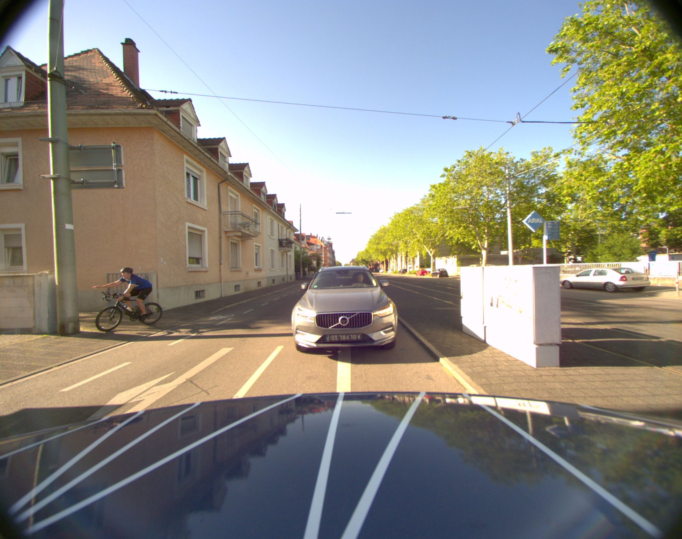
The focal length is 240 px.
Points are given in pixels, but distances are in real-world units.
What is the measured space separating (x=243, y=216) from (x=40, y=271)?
10.0 metres

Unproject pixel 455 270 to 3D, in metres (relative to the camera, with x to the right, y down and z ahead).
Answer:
(19.97, -0.31, 42.31)

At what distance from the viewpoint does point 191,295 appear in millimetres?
11251

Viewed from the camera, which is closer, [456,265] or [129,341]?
[129,341]

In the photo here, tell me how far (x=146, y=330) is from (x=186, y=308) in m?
4.02

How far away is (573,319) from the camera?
664 centimetres

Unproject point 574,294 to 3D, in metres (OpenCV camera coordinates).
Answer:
(13.29, 1.25, 13.71)

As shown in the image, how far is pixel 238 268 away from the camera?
659 inches

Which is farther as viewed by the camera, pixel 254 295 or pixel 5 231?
pixel 254 295

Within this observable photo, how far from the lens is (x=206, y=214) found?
12706mm

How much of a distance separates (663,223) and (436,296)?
51.0 m

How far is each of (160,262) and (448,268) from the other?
47235 mm

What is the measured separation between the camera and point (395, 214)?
196 ft

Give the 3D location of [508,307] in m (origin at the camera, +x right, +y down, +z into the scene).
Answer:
(2.55, 0.54, 3.67)

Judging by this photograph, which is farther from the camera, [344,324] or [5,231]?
[5,231]

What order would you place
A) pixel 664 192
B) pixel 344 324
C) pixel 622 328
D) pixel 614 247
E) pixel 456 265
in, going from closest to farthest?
pixel 344 324 → pixel 622 328 → pixel 664 192 → pixel 614 247 → pixel 456 265

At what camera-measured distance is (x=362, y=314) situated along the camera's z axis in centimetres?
393

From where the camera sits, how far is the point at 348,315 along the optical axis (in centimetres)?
388

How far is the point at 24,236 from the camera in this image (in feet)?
30.3

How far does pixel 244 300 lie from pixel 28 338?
26.3ft

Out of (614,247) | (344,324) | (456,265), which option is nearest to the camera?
(344,324)

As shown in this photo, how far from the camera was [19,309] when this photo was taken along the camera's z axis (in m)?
5.79

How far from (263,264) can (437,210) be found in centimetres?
1955
